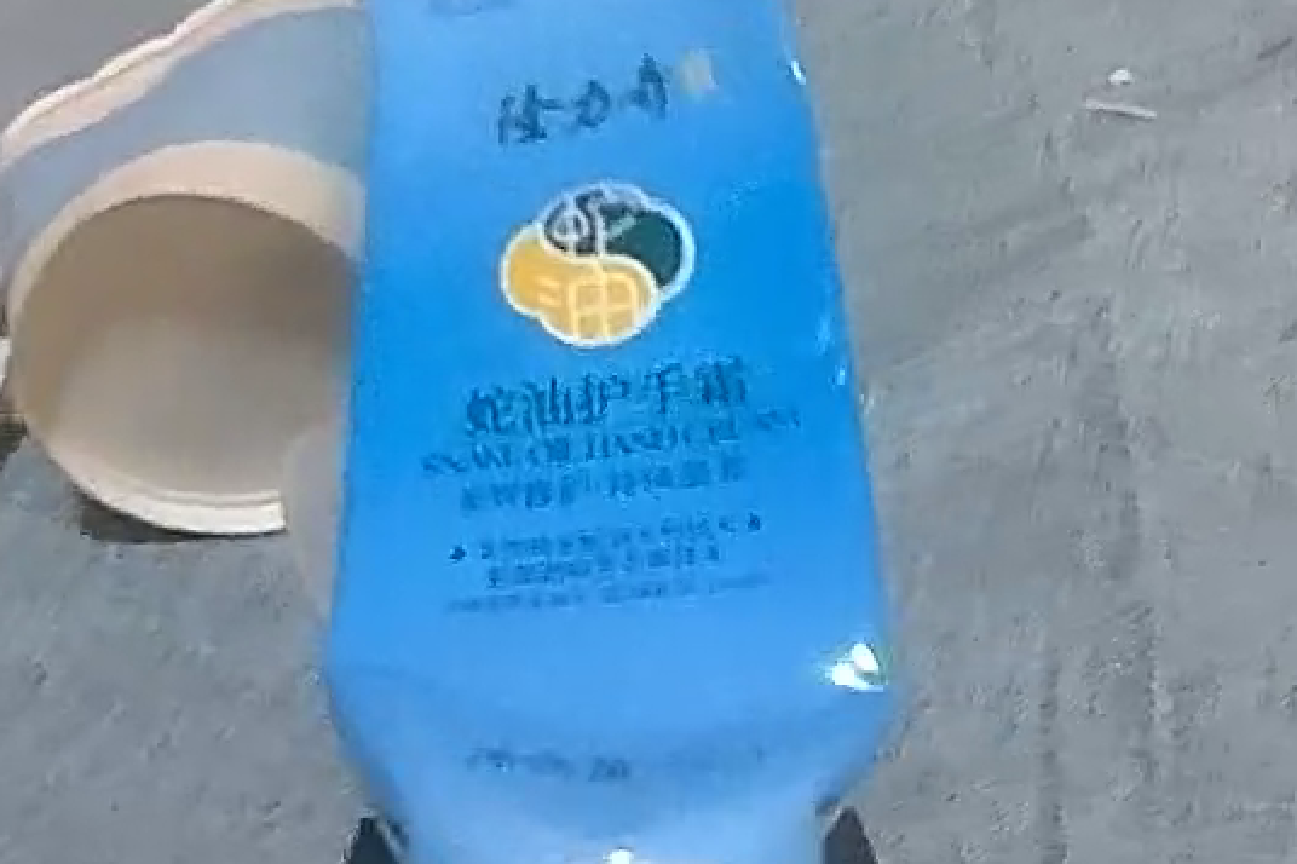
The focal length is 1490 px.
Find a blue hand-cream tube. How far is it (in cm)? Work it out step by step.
Pixel: (594, 330)
Edge pixels: (333, 610), (876, 544)
Size in pixels = √((876 - 333)² + (610 - 544)²) = 547 px
Actual size ≈ 4.5 cm
Depth = focal length · actual size / size in pixels = 1490 · 4.5 / 547 = 12.3 cm
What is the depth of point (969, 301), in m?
0.185
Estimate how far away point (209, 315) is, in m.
0.165
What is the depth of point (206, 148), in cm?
16.0
